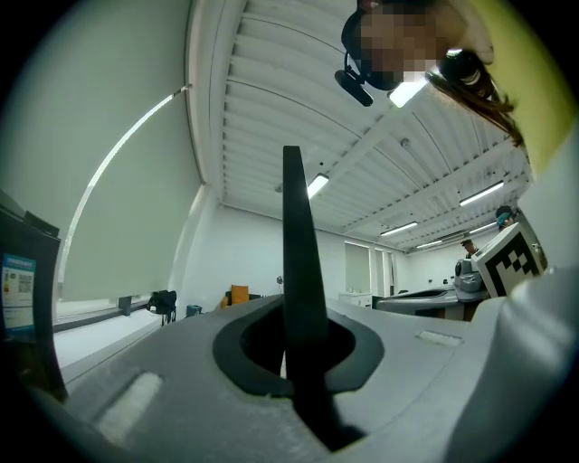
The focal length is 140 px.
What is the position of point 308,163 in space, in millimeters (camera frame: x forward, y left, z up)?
(2215, -304, 1117)

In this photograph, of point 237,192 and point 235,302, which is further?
point 237,192

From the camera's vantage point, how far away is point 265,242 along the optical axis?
3.67m

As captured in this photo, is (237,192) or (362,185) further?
(237,192)

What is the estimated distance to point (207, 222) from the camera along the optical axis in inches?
109.14

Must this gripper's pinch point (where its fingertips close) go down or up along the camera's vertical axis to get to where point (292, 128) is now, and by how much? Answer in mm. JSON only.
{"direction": "up", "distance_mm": 1428}

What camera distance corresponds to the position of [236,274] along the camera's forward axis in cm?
311.9

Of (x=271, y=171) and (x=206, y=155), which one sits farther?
(x=271, y=171)

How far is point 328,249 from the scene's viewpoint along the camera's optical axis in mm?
4399

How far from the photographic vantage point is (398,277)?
16.474 ft

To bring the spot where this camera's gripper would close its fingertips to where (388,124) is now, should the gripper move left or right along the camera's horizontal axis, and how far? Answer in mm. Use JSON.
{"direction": "right", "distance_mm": 1197}

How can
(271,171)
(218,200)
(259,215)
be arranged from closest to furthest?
(271,171) < (218,200) < (259,215)

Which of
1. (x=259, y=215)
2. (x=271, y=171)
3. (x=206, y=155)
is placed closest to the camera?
(x=206, y=155)

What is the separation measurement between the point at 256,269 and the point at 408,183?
400.5cm

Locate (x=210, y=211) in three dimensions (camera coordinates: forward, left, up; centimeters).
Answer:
(278.8, 182.2, 37.1)

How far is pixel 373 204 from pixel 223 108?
360.3cm

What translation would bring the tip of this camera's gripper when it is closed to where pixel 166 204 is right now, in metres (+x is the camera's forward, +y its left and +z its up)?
(1.243, 1.579, 0.342)

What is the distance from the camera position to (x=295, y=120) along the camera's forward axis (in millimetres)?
1532

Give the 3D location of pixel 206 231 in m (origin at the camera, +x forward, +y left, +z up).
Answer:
(2.852, 1.957, -0.101)

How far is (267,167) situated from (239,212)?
1.74 metres

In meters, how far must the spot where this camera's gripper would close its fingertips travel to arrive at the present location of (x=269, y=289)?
3.61

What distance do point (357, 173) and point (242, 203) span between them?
2909mm

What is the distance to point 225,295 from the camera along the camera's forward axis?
9.344 ft

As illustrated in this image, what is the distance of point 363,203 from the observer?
3097mm

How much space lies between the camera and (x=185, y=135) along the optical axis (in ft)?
4.12

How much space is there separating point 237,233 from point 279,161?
84.94 inches

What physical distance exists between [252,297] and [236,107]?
3.62 metres
